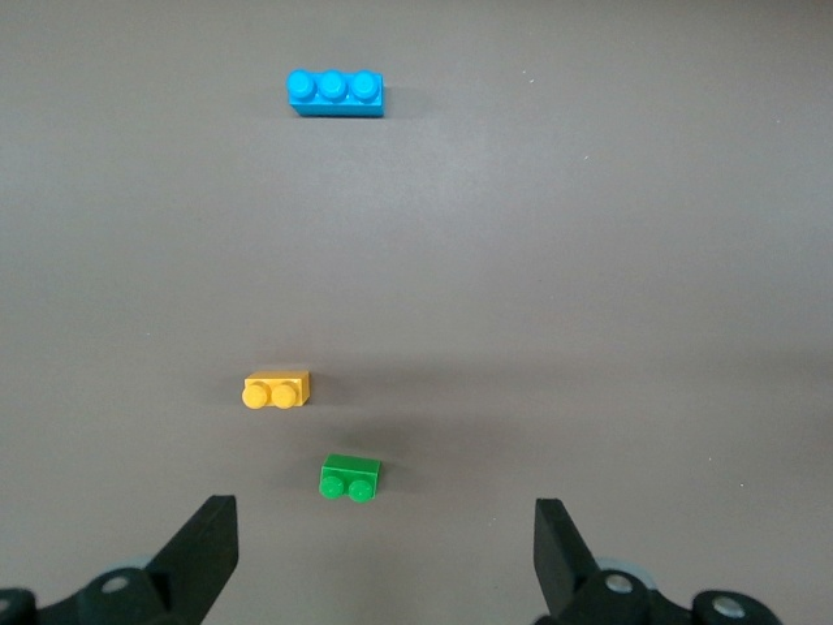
[request] Does the block near [328, 94] lie to the left of the claw here?
Options: No | Yes
[reply] Yes
[request] To land on the small green brick near [345, 474], should the block near [328, 94] move up or down on screen?
Options: down | up
[reply] down
[request] Assuming the gripper stays put, which way should the small green brick near [345, 474] be moved to align with it? Answer left or right.
Options: right | left
[reply] right
[request] With a forward move of 700mm, do the fingertips end up short of where they'd be level with the block near [328, 94]?
Options: Yes | No
[reply] No
[request] would the gripper's fingertips end up beyond the small green brick near [345, 474] after going 710mm forward?
Options: Yes | No
[reply] Yes
